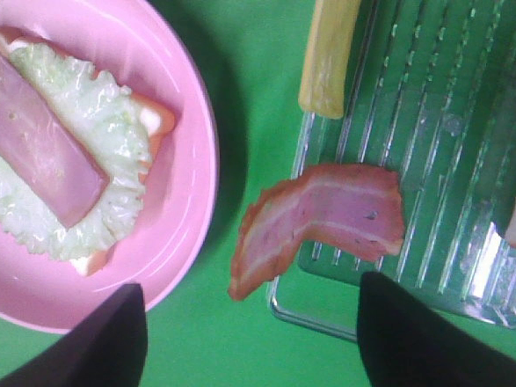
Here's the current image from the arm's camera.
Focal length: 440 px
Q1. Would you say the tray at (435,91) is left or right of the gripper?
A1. right

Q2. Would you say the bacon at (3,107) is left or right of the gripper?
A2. left

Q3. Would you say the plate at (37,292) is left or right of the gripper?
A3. left

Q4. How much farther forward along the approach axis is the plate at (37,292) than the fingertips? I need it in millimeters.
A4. 141 mm

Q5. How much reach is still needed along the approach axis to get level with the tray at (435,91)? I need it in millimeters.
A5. 122 mm

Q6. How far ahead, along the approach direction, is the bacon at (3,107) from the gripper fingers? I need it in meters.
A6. 0.147 m

